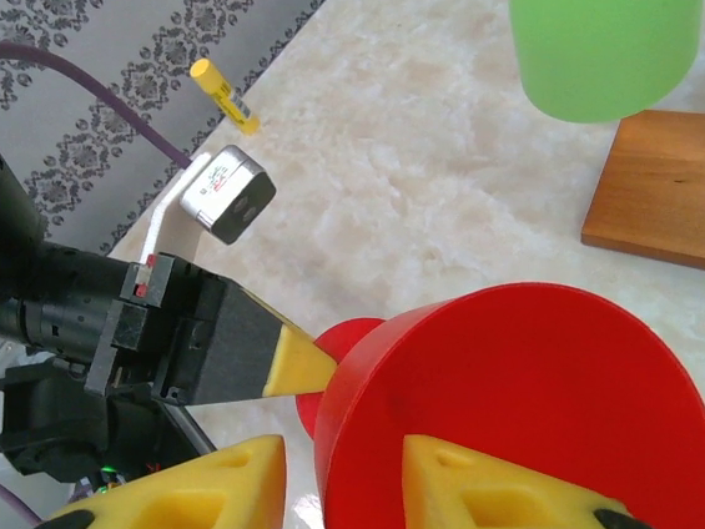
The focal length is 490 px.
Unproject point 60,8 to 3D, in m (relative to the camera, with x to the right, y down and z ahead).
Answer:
(-0.319, -0.281, 0.529)

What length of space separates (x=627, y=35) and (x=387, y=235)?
285mm

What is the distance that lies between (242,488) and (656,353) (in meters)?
0.09

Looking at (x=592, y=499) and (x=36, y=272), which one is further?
(x=36, y=272)

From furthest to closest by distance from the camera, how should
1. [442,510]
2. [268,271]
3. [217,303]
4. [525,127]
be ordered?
[268,271], [525,127], [217,303], [442,510]

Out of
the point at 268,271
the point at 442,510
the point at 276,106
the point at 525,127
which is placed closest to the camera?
the point at 442,510

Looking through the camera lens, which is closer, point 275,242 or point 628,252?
point 628,252

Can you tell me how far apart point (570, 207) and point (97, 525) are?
16.60 inches

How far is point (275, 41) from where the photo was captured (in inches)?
28.91

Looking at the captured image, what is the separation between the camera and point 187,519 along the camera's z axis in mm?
71

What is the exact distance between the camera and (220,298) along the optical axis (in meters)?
0.23

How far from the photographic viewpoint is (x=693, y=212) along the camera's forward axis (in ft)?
1.16

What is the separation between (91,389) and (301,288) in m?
0.29

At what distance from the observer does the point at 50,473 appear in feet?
1.22

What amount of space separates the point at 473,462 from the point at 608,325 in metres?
0.06

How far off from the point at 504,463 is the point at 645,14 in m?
0.21

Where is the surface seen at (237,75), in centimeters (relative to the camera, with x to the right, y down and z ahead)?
(-16.8, -27.7, 71.8)

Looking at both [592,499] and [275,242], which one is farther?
[275,242]

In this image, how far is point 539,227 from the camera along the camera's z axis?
41.7 centimetres

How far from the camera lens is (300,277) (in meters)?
0.49

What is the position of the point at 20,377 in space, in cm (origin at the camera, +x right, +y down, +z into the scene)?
(-25.1, 8.5, 36.0)

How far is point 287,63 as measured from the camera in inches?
25.49

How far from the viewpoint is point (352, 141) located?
54.3cm
